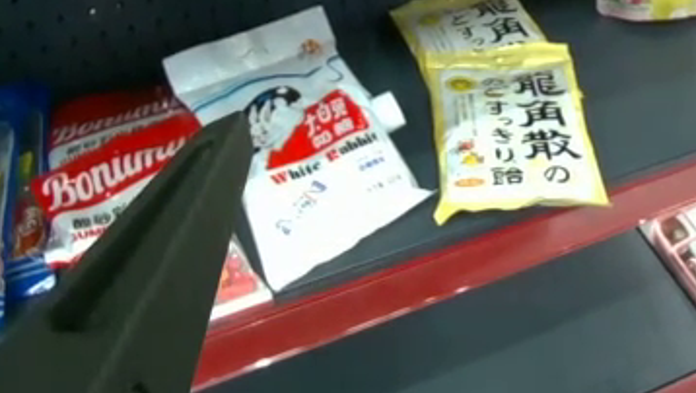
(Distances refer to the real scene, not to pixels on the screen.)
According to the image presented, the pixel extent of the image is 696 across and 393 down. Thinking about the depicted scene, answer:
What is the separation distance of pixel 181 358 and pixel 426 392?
29.64 inches

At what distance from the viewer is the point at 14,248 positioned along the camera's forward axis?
1.665 ft

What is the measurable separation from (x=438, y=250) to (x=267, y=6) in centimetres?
30.4

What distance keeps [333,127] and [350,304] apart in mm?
137

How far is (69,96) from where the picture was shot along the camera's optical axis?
634mm

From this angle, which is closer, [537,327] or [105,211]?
[105,211]

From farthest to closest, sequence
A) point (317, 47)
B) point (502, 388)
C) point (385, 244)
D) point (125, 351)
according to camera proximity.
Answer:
point (502, 388) → point (317, 47) → point (385, 244) → point (125, 351)

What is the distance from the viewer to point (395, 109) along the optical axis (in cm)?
53.4

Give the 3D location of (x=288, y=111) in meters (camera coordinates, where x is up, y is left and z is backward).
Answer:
(0.067, 0.045, -0.516)

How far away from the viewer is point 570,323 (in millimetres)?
832

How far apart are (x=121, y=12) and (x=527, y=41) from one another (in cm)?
36.7

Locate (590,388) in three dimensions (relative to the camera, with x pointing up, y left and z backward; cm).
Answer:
(-24.5, -30.8, -78.1)

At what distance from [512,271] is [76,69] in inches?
16.93

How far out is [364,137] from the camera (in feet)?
1.64

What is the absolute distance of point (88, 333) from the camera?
0.08 m

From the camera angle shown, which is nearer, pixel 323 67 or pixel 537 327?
pixel 323 67

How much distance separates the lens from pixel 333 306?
470 millimetres

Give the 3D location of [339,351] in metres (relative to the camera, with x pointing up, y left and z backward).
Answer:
(-0.202, 0.008, -0.854)

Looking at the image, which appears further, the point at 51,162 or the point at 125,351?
the point at 51,162

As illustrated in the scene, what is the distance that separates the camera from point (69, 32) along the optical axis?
0.59 m

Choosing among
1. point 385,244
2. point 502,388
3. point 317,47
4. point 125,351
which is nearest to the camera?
point 125,351

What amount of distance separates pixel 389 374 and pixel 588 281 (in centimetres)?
30.5

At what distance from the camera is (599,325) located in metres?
0.82
